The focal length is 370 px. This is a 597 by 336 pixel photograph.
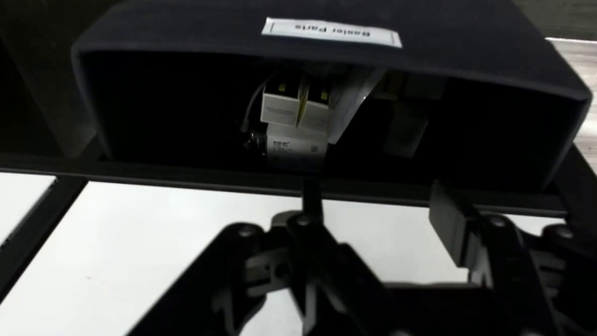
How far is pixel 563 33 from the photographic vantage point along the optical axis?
1.42 metres

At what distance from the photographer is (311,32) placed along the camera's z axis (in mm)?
242

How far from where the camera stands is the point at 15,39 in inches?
23.48

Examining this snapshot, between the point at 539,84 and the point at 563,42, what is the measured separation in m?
1.60

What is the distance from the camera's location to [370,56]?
0.722 ft

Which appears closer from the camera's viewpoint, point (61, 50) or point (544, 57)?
point (544, 57)

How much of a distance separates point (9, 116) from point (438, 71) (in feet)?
2.24

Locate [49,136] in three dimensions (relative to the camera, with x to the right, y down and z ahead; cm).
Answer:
(-46.1, -5.8, 70.6)

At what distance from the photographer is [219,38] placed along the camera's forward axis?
234 mm

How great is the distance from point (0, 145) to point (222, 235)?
66.6 centimetres

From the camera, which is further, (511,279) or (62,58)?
(62,58)

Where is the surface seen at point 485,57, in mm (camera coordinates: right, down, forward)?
(118, -70, 232)

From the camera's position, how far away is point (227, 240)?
11.4cm

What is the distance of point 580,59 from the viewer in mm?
1488

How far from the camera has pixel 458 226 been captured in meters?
0.14

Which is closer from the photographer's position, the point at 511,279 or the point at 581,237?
the point at 511,279

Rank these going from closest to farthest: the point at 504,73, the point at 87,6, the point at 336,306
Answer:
the point at 336,306
the point at 504,73
the point at 87,6

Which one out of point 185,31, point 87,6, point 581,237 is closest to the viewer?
point 581,237

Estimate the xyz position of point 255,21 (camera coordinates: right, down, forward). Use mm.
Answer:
(-29, -101, 256)

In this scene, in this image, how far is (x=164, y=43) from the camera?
0.23 meters

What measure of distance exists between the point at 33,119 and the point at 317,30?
63.6 centimetres

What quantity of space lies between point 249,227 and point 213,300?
0.105 ft
